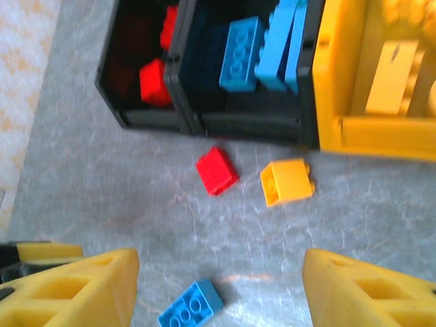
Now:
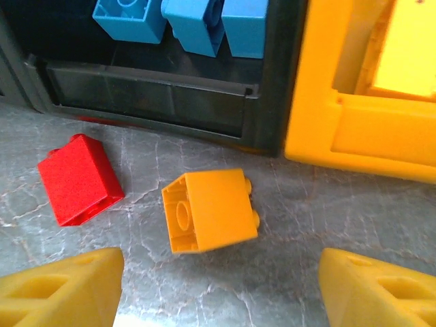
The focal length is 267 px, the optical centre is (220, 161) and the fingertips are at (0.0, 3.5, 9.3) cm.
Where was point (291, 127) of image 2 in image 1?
[320, 136]
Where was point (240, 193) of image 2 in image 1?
[302, 173]
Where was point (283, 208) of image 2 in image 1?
[330, 179]
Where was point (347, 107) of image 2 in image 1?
[345, 124]
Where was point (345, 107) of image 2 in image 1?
[344, 124]
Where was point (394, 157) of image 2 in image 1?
[382, 145]
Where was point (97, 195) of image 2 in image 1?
[227, 178]
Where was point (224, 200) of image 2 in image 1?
[292, 176]
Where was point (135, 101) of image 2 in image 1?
[243, 128]
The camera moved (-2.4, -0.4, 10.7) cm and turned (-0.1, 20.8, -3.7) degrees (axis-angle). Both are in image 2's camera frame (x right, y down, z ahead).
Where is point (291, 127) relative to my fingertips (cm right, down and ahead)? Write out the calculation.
Same point in image 1: (320, 136)
Lens distortion: small
With the camera's turn undone = (320, 136) rotated by (0.1, -20.8, 3.7) degrees = (220, 140)
Disparity in x = 220 - 291 = -71 px
Pixels from centre = 220 - 220 = 0 px
Depth = (focal length × move right - pixels from centre × move ahead) / disparity = (267 × (-2.4) - 0 × 10.7) / (-71) = (-640.8 - 0) / (-71) = -640.8 / (-71) = 9.0 cm
Right of the camera = (x - centre x) × depth / focal length = (291 - 220) × 9.0 / 267 = 2.4 cm
Down from the camera = (y - centre y) × depth / focal length = (127 - 161) × 9.0 / 267 = -1.1 cm
From the fingertips = (right, down, depth) - fingertips = (2.4, -1.1, 9.0) - (0.0, 3.5, 9.3) = (2.4, -4.6, -0.3) cm
Would closing now pinch that exact spot? no
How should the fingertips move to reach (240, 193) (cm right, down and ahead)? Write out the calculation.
Same point in image 1: (302, 173)
Lens distortion: small
With the camera's turn undone = (302, 173) rotated by (0.1, -20.8, 3.7) degrees = (202, 174)
Disparity in x = 202 - 240 = -38 px
Pixels from centre = 202 - 220 = -18 px
Depth = (focal length × move right - pixels from centre × move ahead) / disparity = (267 × (-2.4) - (-18) × 10.7) / (-38) = (-640.8 - (-192.6)) / (-38) = -448.2 / (-38) = 11.8 cm
Right of the camera = (x - centre x) × depth / focal length = (240 - 220) × 11.8 / 267 = 0.9 cm
Down from the camera = (y - centre y) × depth / focal length = (193 - 161) × 11.8 / 267 = 1.4 cm
From the fingertips = (right, down, depth) - fingertips = (0.9, 1.4, 11.8) - (0.0, 3.5, 9.3) = (0.9, -2.1, 2.5) cm
Would closing now pinch that exact spot? no
